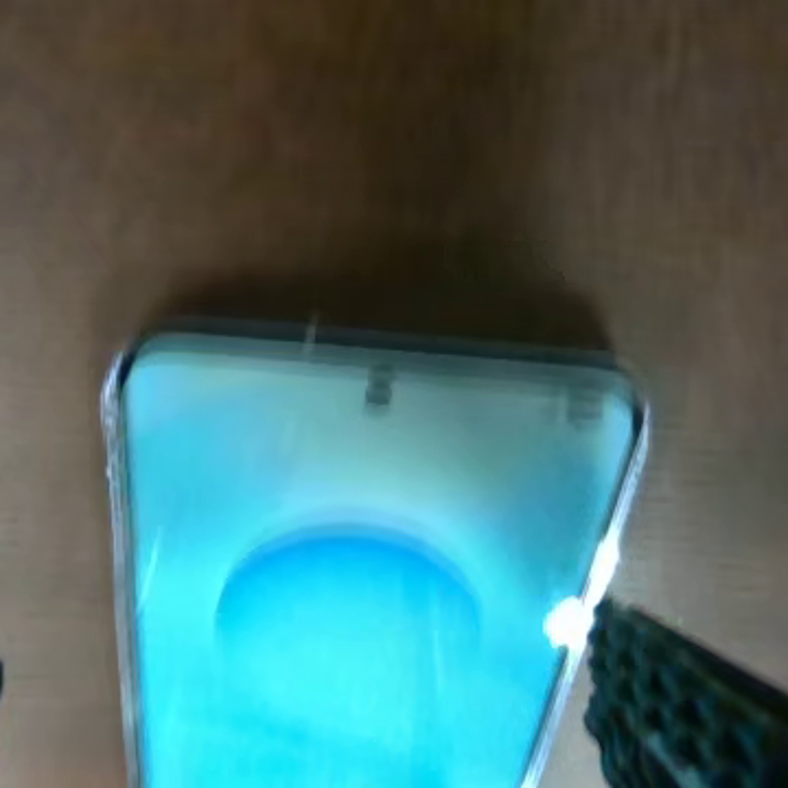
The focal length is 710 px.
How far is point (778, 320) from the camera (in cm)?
9.1
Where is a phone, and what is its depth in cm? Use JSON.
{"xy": [373, 480], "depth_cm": 9.8}
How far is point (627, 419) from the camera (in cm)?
9.4
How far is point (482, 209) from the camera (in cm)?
8.6
